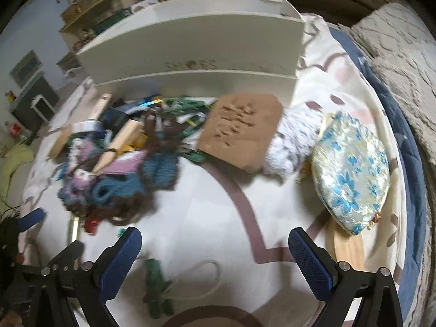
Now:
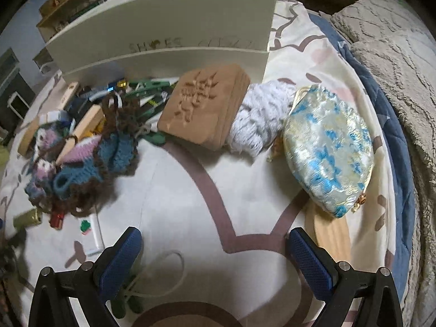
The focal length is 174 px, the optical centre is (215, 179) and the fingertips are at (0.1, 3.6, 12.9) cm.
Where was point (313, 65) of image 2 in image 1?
[336, 86]
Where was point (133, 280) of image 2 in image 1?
[170, 285]
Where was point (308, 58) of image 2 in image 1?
[332, 78]
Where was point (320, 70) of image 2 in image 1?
[343, 91]
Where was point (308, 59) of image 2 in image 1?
[332, 79]
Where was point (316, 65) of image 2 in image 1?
[339, 86]
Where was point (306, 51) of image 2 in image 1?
[330, 71]
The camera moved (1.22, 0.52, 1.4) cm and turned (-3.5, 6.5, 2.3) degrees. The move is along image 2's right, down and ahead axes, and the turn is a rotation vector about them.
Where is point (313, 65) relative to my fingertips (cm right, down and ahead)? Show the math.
Same point in image 1: (336, 86)
Lens distortion: too large to triangulate
Depth: about 16.6 cm
Right of the camera: about 12.8 cm
Down from the camera: about -14.9 cm
Offset = (right, down, depth) - fingertips = (12.8, -14.9, 16.6) - (0.1, 3.6, 12.9) = (12.7, -18.5, 3.7) cm
If I closed now, would that point be between the fingertips? no
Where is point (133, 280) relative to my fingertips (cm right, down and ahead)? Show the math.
Same point in image 1: (170, 285)
Lens distortion: too large to triangulate
Depth: about 10.5 cm
Right of the camera: about -6.3 cm
Down from the camera: about 7.7 cm
Offset = (right, down, depth) - fingertips = (-6.3, 7.7, 10.5) - (0.1, 3.6, 12.9) = (-6.4, 4.1, -2.4) cm
If I closed now, would that point be between the fingertips? no
